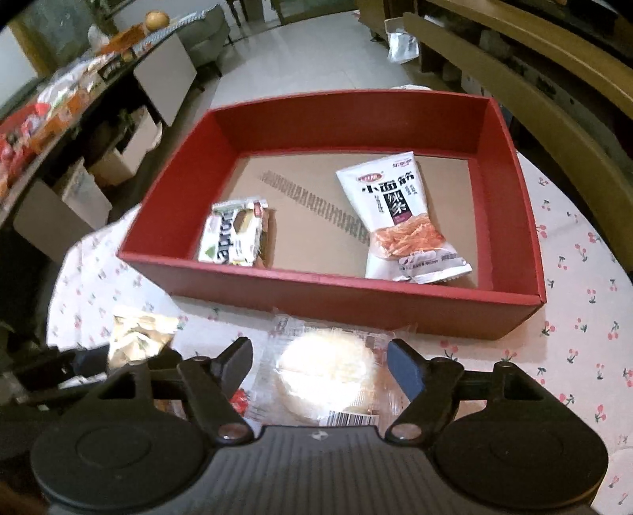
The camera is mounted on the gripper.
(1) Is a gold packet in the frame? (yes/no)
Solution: yes
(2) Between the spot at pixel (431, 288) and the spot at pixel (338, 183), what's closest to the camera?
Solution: spot at pixel (431, 288)
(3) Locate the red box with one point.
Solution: (336, 301)
